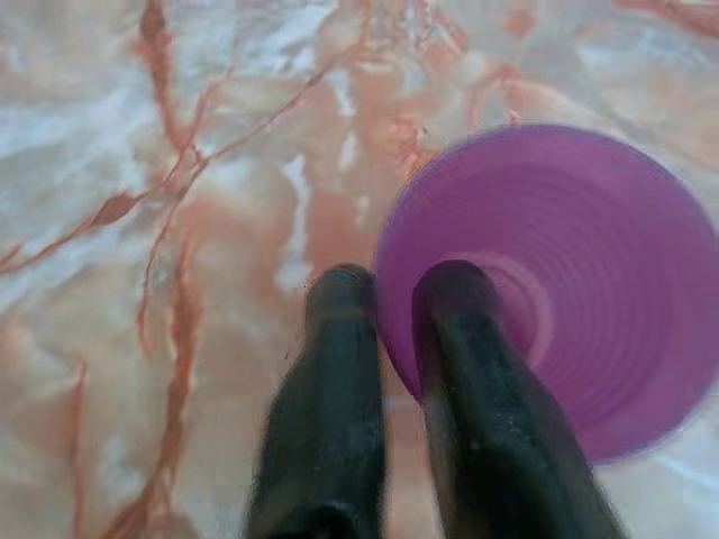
(1) How much distance separates the camera from the surface at (238, 489)?
Solution: 6.3 inches
(2) How much distance separates the camera from the surface at (607, 407)?
Solution: 4.8 inches
(3) How much distance separates the camera from the surface at (201, 210)?
Solution: 8.5 inches
(4) How much distance separates the camera from the surface at (553, 368)?
Solution: 5.3 inches
(5) How much distance separates the camera from the surface at (140, 439)?
Solution: 6.7 inches
(6) How much distance separates the camera from the surface at (530, 381)?
Solution: 2.6 inches
(7) What's the camera's distance to the surface at (598, 103)?
Solution: 9.3 inches
(8) Find the real distance, not the image one, between the surface at (530, 381) and the surface at (553, 368).
Solution: 3.0 inches
